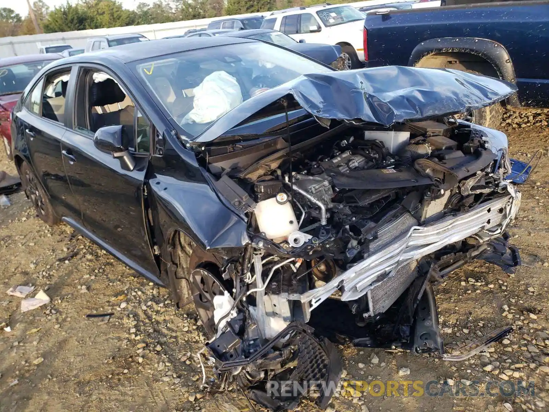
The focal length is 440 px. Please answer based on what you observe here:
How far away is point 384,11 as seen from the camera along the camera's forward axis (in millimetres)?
5730

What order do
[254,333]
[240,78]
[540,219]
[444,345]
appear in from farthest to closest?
[540,219] > [240,78] > [444,345] > [254,333]

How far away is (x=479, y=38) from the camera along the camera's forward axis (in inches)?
183

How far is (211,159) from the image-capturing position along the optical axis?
8.30 ft

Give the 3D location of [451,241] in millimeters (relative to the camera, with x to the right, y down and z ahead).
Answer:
(1041, 209, 2607)

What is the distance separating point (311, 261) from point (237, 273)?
16.0 inches

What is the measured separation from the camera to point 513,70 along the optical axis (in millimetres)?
4570

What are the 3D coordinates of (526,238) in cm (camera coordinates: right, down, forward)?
(210, 27, 371)

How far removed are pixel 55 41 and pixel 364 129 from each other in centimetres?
3220

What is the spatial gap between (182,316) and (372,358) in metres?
1.46

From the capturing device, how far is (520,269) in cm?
335

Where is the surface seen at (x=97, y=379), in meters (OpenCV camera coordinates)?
(-1.15, 1.13, 2.88)

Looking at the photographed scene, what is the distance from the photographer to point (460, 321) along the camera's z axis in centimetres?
292

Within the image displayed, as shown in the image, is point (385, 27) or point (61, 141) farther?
point (385, 27)

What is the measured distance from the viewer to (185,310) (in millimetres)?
3416

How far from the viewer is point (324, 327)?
272 cm

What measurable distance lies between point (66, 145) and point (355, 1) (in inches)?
1244

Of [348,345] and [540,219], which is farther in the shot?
[540,219]

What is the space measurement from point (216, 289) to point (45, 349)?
1603 mm

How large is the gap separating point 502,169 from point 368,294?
138 cm

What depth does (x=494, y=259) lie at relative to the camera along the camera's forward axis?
3.15m

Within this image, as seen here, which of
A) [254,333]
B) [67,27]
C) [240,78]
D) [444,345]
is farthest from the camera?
[67,27]
